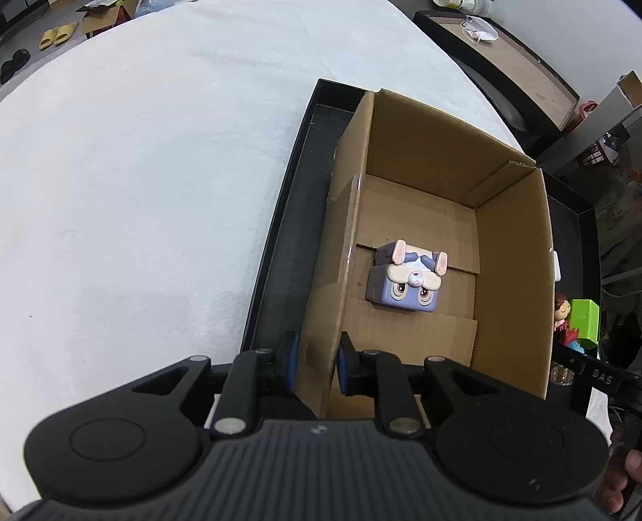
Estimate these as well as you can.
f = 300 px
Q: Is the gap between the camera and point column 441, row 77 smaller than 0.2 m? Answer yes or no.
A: No.
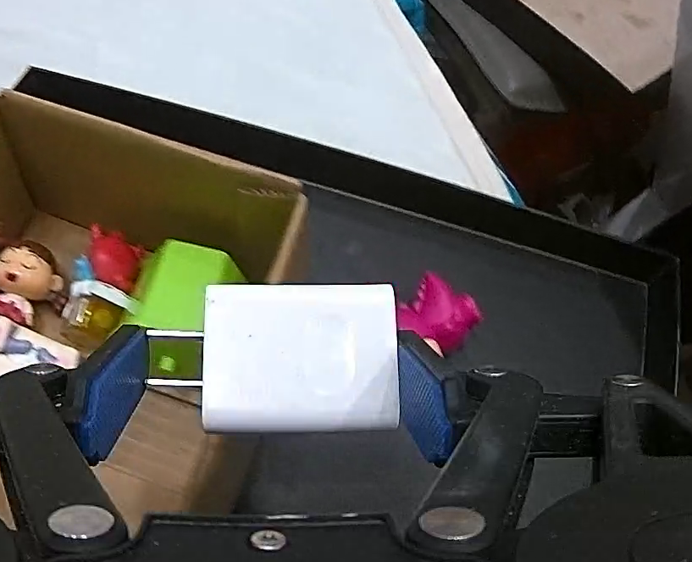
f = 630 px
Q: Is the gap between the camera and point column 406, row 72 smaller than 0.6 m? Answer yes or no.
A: Yes.
